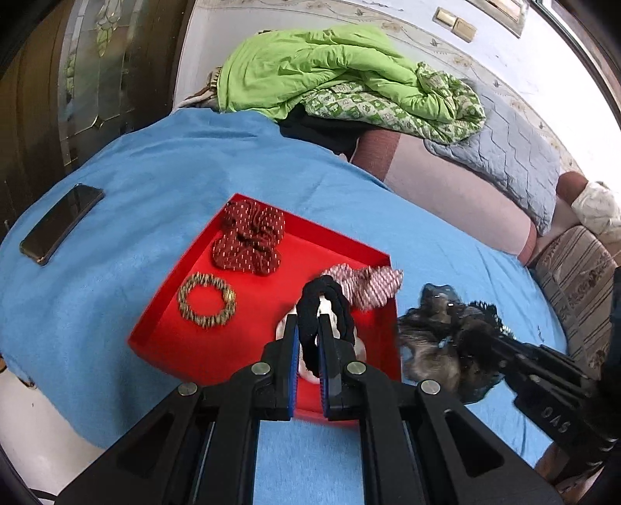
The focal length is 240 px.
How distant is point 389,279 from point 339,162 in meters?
0.443

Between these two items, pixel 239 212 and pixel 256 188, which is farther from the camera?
pixel 256 188

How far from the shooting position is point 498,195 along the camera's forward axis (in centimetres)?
60.1

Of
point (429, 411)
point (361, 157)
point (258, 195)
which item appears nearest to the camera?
point (429, 411)

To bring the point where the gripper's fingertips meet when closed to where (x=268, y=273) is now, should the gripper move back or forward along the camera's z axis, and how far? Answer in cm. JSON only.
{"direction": "forward", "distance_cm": 12.7}

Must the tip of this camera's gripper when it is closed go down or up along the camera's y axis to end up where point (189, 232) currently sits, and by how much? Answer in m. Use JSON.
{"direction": "up", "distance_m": 0.069}

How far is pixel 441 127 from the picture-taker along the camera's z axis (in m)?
0.540

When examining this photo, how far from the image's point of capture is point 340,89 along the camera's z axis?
0.570 meters

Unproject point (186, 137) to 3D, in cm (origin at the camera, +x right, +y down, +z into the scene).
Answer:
(-27.1, -27.1, 42.8)

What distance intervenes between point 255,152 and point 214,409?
516 mm

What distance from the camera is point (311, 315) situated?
11.1 cm

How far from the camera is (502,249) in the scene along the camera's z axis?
0.657 meters

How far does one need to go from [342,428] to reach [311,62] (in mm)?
776

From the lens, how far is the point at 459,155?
558 millimetres

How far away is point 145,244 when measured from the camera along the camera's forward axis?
0.236 meters

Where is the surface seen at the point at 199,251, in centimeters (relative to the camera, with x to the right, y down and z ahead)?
(-12.0, -0.9, 24.4)

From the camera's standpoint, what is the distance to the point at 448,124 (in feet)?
1.727

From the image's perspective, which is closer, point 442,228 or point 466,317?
point 466,317

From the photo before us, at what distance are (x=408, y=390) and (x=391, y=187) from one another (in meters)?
0.666

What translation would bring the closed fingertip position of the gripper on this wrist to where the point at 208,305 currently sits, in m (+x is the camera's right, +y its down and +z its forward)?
(-0.097, 0.010, 0.084)

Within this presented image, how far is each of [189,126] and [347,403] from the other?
63.7 cm

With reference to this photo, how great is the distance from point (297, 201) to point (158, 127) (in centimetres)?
42.9

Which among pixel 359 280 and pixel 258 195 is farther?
pixel 258 195

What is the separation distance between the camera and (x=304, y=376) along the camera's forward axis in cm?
19.6

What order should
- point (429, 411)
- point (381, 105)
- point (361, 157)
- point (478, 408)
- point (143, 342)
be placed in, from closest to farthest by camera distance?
point (429, 411) → point (143, 342) → point (478, 408) → point (381, 105) → point (361, 157)

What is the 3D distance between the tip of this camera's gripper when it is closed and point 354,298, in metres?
0.131

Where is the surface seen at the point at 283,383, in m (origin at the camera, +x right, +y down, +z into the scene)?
(-0.009, 0.042, 0.074)
